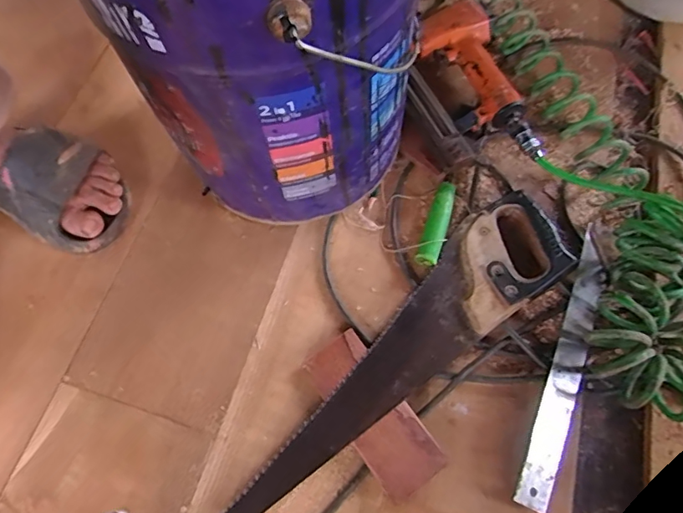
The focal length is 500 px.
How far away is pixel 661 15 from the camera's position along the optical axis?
2.306ft

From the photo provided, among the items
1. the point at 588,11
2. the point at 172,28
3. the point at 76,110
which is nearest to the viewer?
the point at 172,28

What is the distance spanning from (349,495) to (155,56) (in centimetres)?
41.1

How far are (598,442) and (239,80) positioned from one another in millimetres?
483

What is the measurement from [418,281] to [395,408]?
14.1 cm

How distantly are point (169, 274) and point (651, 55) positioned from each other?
0.693 m

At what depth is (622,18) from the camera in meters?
0.729

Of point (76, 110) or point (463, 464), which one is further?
point (76, 110)

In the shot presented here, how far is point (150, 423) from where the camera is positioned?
508mm

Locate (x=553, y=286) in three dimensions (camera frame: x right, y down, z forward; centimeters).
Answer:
(23.3, 3.3, 55.6)

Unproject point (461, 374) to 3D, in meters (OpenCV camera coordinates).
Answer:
(0.122, 0.119, 0.517)

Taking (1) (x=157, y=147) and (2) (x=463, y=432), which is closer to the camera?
(2) (x=463, y=432)

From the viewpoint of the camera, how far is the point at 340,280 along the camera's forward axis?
570mm

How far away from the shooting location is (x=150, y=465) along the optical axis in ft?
1.624

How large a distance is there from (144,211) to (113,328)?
0.465 ft

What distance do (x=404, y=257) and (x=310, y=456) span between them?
0.232 m

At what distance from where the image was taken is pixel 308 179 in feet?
1.615

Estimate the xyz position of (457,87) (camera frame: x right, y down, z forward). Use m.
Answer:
(0.155, -0.225, 0.660)

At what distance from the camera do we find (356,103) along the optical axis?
40.9 centimetres

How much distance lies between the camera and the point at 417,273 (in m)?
0.567

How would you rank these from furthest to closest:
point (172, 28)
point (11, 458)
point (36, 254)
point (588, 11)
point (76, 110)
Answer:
point (588, 11)
point (76, 110)
point (36, 254)
point (11, 458)
point (172, 28)

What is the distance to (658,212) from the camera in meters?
0.495

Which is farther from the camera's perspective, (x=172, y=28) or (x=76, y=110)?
(x=76, y=110)
